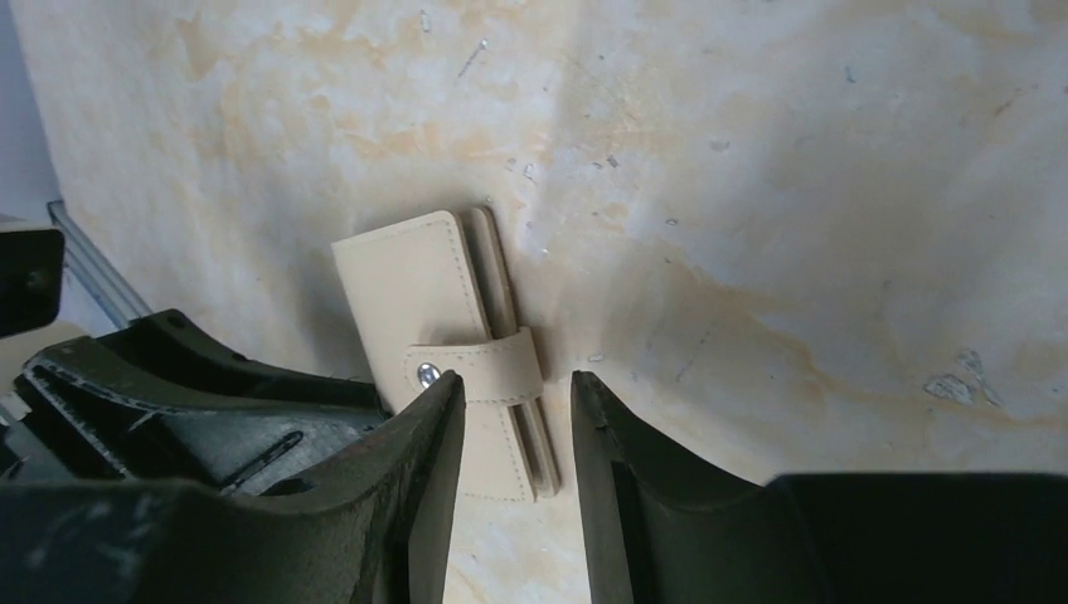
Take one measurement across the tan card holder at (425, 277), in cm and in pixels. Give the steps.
Real size ~ 10.5 cm
Edges: (407, 222), (500, 499)
Size in the image = sqrt((500 - 407)**2 + (499 - 222)**2) = 292 px
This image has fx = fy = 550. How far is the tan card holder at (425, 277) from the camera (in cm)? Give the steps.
Distance = focal length * real size / size in the image = 550 * 10.5 / 292 = 19.8 cm
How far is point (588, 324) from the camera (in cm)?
16.3
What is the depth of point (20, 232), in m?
0.206
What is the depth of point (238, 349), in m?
0.353
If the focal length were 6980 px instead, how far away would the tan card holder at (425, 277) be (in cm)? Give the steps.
Distance = focal length * real size / size in the image = 6980 * 10.5 / 292 = 251.0 cm
